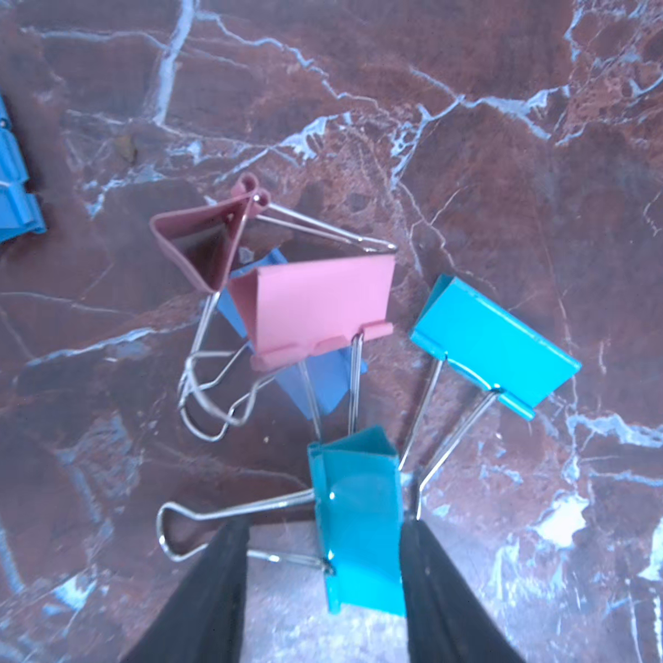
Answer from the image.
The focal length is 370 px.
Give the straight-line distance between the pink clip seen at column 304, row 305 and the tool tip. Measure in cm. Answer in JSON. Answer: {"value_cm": 5.7}
